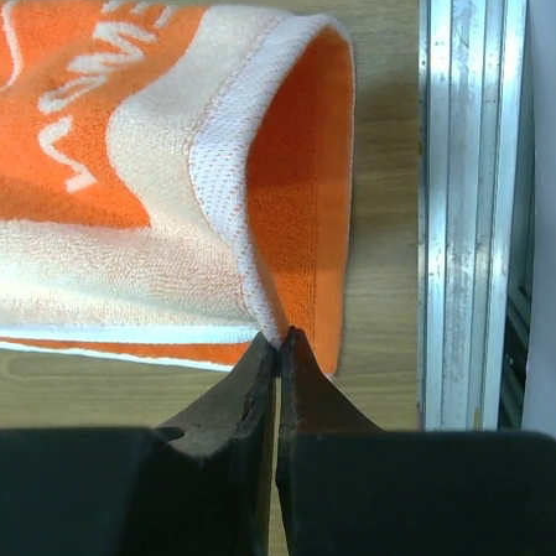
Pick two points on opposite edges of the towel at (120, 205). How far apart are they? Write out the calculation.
True size ≈ 18.1 cm
Endpoints: (114, 357), (130, 3)
Size in pixels = √((130 - 114)² + (357 - 3)²) = 354 px
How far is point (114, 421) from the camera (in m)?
0.30
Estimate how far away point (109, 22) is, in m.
0.20
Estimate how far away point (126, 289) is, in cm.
18.3
